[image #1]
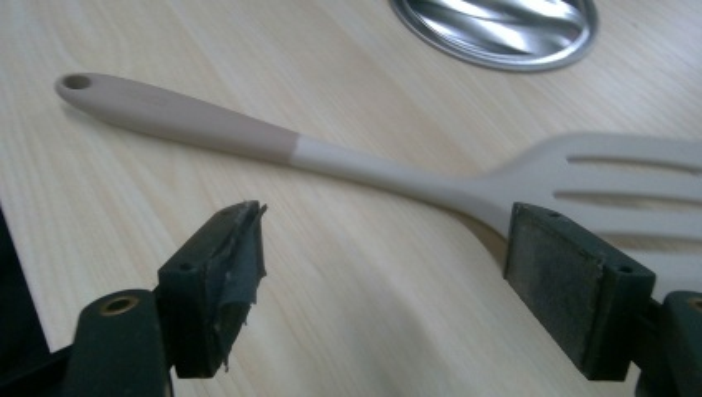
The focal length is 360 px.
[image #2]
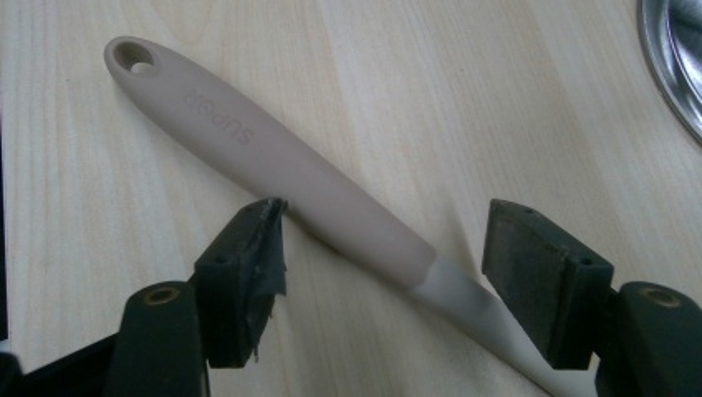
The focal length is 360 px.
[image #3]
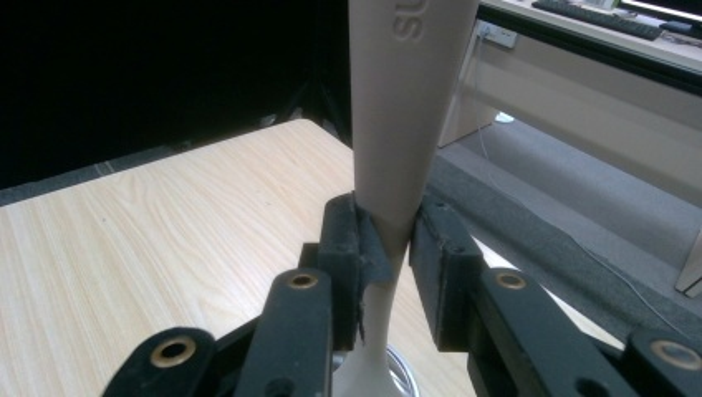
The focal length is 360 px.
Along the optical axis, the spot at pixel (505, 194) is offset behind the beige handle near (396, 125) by 68.5 inches.
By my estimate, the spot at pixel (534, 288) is 2.7 inches from the camera.
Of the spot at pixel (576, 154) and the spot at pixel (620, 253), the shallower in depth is the spot at pixel (620, 253).
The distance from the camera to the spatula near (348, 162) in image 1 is 6.7 inches.
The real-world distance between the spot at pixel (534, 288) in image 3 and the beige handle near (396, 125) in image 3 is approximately 1.6 inches.
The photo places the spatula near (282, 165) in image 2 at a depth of 4.1 inches.
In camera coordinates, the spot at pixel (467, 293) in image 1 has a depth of 6.0 inches.
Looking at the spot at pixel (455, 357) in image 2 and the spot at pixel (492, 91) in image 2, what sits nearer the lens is the spot at pixel (455, 357) in image 2.
